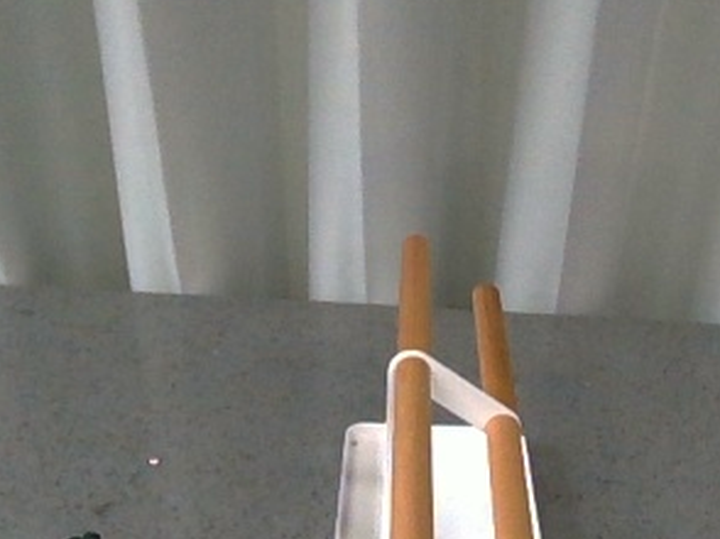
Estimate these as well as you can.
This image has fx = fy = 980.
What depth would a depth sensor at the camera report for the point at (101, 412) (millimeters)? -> From the lens, the point at (101, 412) is about 610 millimeters away.
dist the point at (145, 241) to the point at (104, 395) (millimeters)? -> The point at (145, 241) and the point at (104, 395) are 149 millimeters apart.
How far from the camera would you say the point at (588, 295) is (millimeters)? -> The image puts the point at (588, 295) at a depth of 747 millimeters.
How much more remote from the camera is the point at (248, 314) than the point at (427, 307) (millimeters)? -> The depth of the point at (248, 314) minus the depth of the point at (427, 307) comes out to 271 millimeters.
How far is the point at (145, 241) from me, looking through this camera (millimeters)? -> The point at (145, 241) sits 738 millimeters from the camera.
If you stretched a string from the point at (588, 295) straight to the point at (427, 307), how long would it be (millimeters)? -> The estimated distance from the point at (427, 307) to the point at (588, 295) is 321 millimeters.
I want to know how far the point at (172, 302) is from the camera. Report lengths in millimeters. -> The point at (172, 302) has a depth from the camera of 749 millimeters.
